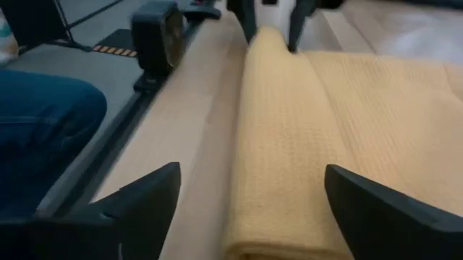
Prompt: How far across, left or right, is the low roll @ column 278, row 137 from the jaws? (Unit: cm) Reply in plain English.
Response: Seen from the wrist camera, the low roll @ column 278, row 137 is offset from the fingertips by 2 centimetres to the right.

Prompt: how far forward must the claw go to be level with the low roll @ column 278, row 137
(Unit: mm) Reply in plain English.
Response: The low roll @ column 278, row 137 lies ahead of the gripper tips, along the gripper axis, by 37 millimetres.

